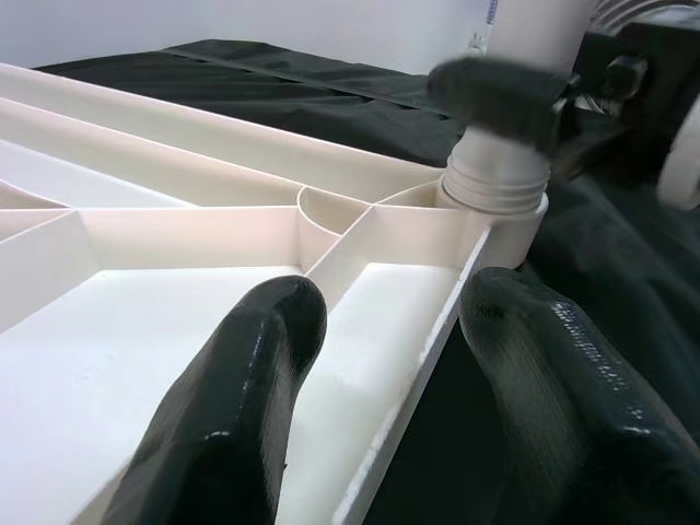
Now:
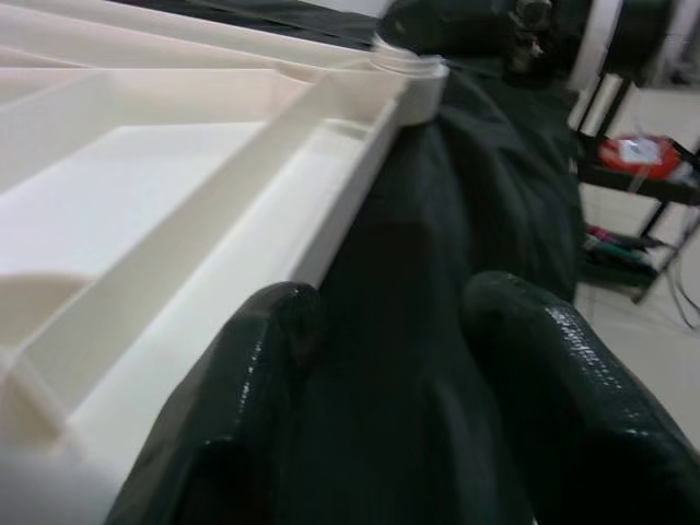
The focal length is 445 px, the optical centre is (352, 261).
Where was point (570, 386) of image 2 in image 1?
on the gripper
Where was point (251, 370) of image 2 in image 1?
on the gripper
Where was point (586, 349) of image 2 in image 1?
on the gripper
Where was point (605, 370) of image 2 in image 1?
on the gripper
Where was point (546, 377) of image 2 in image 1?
on the gripper
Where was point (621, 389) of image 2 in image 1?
on the gripper
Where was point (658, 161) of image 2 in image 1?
out of view
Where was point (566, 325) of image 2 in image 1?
on the gripper
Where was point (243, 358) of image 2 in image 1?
on the gripper
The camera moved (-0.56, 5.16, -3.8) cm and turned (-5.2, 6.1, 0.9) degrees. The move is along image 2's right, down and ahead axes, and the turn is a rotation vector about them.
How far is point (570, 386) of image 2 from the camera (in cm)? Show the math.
Match in image 1: it moves with the camera, so can't triangulate
Depth ≈ 6.1 cm
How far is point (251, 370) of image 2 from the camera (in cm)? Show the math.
Match in image 1: it moves with the camera, so can't triangulate
Depth ≈ 6.4 cm
